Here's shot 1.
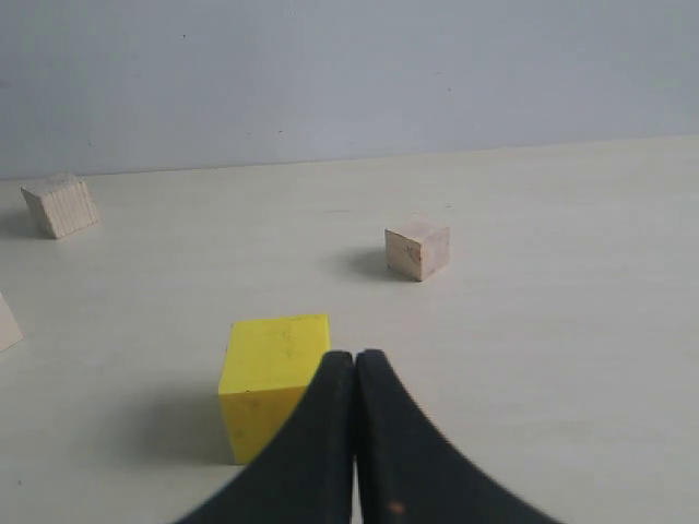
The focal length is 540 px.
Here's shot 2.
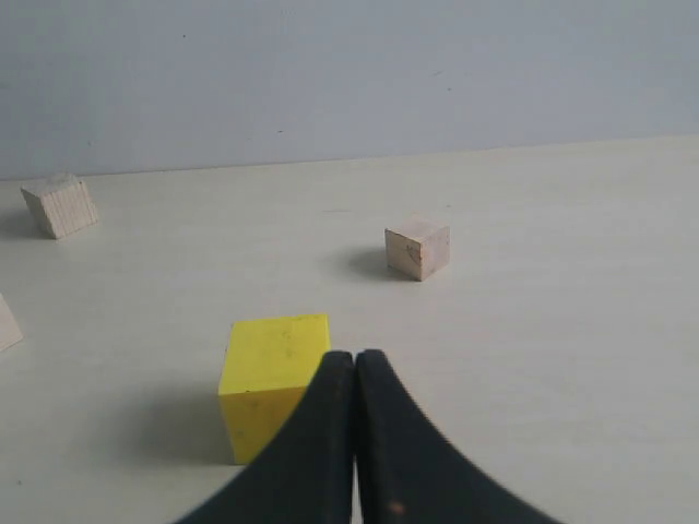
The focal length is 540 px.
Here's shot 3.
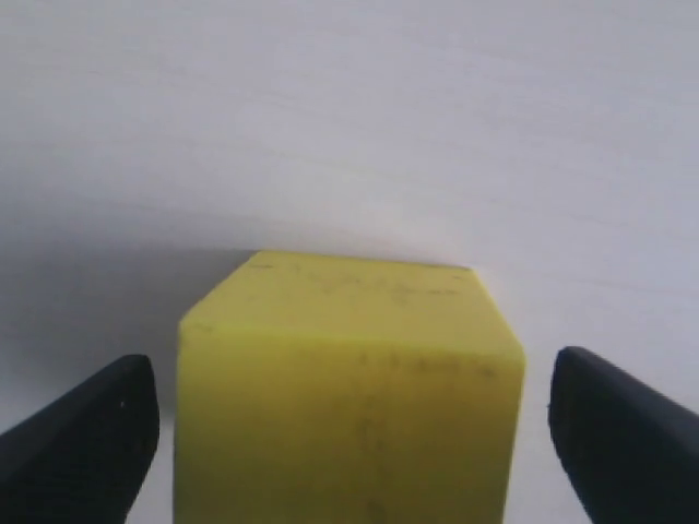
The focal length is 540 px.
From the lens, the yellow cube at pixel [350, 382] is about 9.6 cm away.
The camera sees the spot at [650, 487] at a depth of 8.5 cm.
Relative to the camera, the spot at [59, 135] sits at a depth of 15.6 cm.
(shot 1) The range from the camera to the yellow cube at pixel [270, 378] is 29.5 cm.
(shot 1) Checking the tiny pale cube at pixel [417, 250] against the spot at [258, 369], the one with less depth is the spot at [258, 369].
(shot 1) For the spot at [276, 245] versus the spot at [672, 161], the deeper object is the spot at [672, 161].
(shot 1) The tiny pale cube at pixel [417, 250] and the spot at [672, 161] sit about 36.3 cm from each other.
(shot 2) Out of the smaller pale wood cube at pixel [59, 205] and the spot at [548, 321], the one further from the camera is the smaller pale wood cube at pixel [59, 205].
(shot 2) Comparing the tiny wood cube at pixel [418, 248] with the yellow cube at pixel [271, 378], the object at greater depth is the tiny wood cube.
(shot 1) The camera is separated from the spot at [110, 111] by 67.6 cm.
